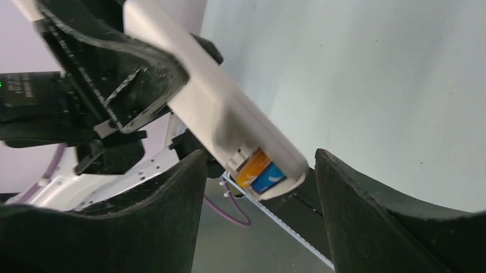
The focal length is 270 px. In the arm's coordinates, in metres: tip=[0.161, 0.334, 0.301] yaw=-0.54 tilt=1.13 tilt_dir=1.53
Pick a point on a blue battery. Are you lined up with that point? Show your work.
Blue battery: pixel (271, 176)
Going straight down, the gripper lands at: (260, 154)
Offset right in the picture ≈ 0.011 m
Offset up in the picture ≈ -0.011 m
Picture right, in the arm's axes = (cos(yaw), sin(yaw)) = (cos(-0.54), sin(-0.54)) = (0.858, -0.514)
Picture up, in the arm's axes = (-sin(yaw), cos(yaw)) = (0.514, 0.858)
Move = offset right * picture right + offset up * picture up = 0.011 * (0.858, -0.514) + (-0.011) * (0.514, 0.858) = (0.004, -0.015) m
Goal = tip + move = (0.161, 0.334) + (0.004, -0.015) = (0.165, 0.319) m
Distance to move = sqrt(0.004^2 + (-0.015)^2) = 0.016 m
Lined up (within 0.02 m)? 0.016 < 0.02, so yes
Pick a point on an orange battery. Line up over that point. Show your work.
Orange battery: pixel (258, 162)
Going straight down, the gripper lands at: (260, 154)
Offset right in the picture ≈ 0.006 m
Offset up in the picture ≈ -0.004 m
Picture right, in the arm's axes = (cos(yaw), sin(yaw)) = (cos(-0.54), sin(-0.54)) = (0.858, -0.514)
Picture up, in the arm's axes = (-sin(yaw), cos(yaw)) = (0.514, 0.858)
Move = offset right * picture right + offset up * picture up = 0.006 * (0.858, -0.514) + (-0.004) * (0.514, 0.858) = (0.003, -0.007) m
Goal = tip + move = (0.161, 0.334) + (0.003, -0.007) = (0.164, 0.327) m
Distance to move = sqrt(0.003^2 + (-0.007)^2) = 0.008 m
Lined up to begin with (within 0.02 m)? 0.008 < 0.02, so yes
